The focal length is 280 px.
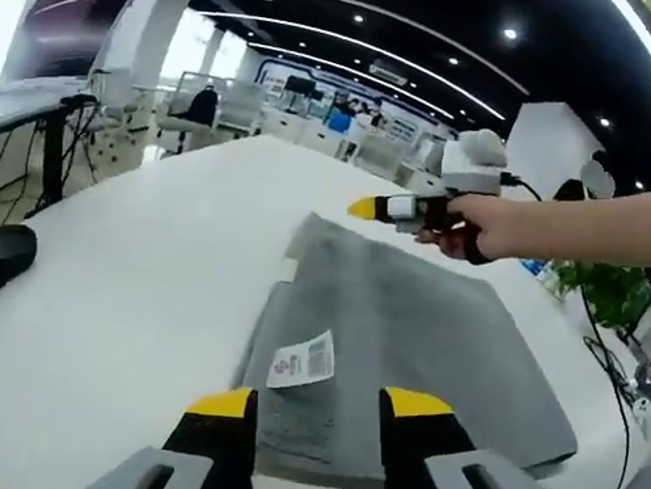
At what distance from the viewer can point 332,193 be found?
599 millimetres

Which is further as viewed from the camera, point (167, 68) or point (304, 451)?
point (167, 68)

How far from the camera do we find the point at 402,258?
16.75 inches

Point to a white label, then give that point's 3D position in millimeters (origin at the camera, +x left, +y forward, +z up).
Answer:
[303, 361], at (14, 158, -70)

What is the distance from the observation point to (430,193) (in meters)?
0.289

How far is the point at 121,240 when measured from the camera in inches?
8.51

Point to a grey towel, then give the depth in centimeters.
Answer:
[408, 340], 25.2 centimeters

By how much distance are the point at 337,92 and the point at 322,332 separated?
6.235m

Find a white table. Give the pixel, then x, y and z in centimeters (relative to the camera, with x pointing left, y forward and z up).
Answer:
(119, 287), at (16.2, 17.3, -3.1)

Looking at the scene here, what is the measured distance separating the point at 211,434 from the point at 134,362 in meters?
0.104

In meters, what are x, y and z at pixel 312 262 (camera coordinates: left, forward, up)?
(0.015, 0.312, -0.021)

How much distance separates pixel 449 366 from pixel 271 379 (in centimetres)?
17.8

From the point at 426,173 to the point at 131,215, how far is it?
9.149 ft

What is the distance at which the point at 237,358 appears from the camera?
169mm

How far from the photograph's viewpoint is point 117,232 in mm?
223

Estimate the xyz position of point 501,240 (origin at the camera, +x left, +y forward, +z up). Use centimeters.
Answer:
(-16.5, 22.4, 0.6)

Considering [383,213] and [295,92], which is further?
[295,92]

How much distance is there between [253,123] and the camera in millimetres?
2556

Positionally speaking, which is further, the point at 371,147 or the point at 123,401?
the point at 371,147

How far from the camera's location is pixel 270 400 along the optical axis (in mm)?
149
